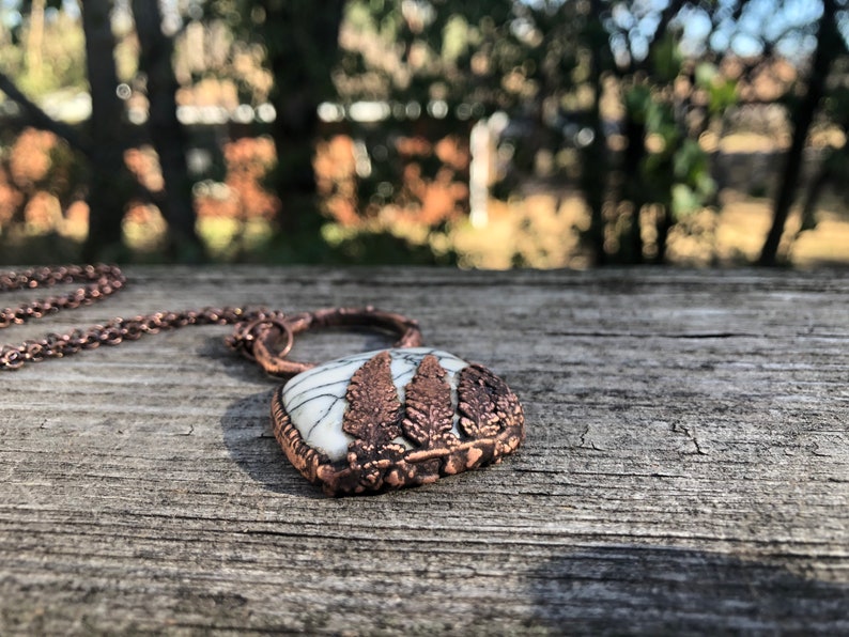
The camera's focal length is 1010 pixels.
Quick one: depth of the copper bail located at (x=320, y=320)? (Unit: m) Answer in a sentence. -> From the lens, the copper bail located at (x=320, y=320) is about 0.160m away.
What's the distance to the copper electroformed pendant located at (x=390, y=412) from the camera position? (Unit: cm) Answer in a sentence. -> The copper electroformed pendant located at (x=390, y=412) appears at a camera distance of 11.9cm.
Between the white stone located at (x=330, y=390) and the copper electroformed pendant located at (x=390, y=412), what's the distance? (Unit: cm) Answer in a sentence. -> As the crow flies, the white stone located at (x=330, y=390) to the copper electroformed pendant located at (x=390, y=412) is 1.0cm.
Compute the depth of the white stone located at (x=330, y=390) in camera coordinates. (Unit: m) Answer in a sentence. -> The white stone located at (x=330, y=390) appears at a camera distance of 0.125m.
